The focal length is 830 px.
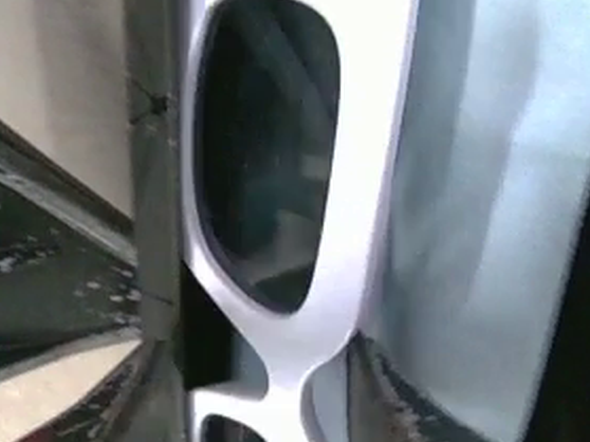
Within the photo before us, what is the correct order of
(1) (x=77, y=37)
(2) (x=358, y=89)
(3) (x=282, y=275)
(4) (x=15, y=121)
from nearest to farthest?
(2) (x=358, y=89) → (3) (x=282, y=275) → (1) (x=77, y=37) → (4) (x=15, y=121)

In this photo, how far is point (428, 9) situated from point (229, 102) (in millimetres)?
33

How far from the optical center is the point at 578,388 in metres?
0.138

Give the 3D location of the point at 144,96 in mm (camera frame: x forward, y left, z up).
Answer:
(133, 24, 20)

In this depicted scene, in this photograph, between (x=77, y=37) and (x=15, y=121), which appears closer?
(x=77, y=37)

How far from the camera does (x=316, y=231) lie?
12.3 centimetres

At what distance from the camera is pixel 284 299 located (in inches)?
5.08

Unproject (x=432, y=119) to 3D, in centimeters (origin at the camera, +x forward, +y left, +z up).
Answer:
(12.6, -2.1, 1.5)

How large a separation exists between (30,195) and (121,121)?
4.2 cm

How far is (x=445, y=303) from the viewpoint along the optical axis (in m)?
0.140

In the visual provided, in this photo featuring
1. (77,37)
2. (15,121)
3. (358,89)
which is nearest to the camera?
(358,89)

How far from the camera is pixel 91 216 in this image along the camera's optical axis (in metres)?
0.159

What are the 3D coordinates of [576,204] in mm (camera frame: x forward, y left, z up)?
(122, -41, 2)

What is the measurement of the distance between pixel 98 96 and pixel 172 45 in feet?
0.228

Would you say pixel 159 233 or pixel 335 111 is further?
pixel 159 233

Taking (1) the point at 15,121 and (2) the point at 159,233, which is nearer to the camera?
(2) the point at 159,233

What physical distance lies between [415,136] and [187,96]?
0.117 ft

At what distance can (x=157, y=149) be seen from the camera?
0.135 m

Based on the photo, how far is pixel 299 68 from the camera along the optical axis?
118mm

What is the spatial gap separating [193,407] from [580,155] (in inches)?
3.17

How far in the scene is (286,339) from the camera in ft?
0.425

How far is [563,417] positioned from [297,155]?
66 millimetres

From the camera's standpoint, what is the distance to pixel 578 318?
134 millimetres
